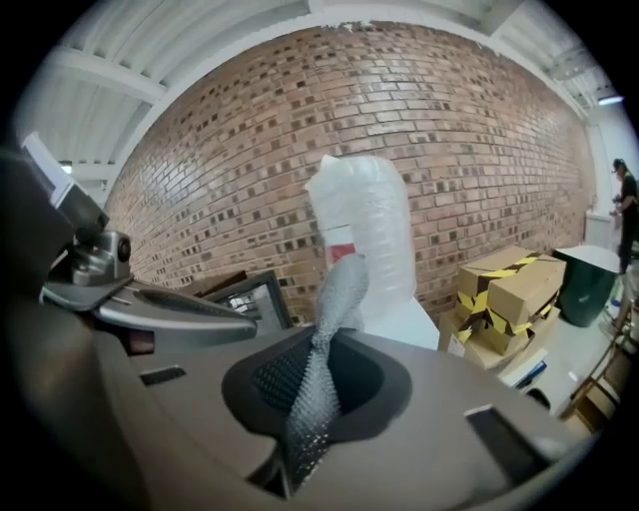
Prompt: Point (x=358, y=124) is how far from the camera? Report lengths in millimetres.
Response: 515

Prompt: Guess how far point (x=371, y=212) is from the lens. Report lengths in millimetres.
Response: 318

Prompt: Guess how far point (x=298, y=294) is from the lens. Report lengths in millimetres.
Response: 754

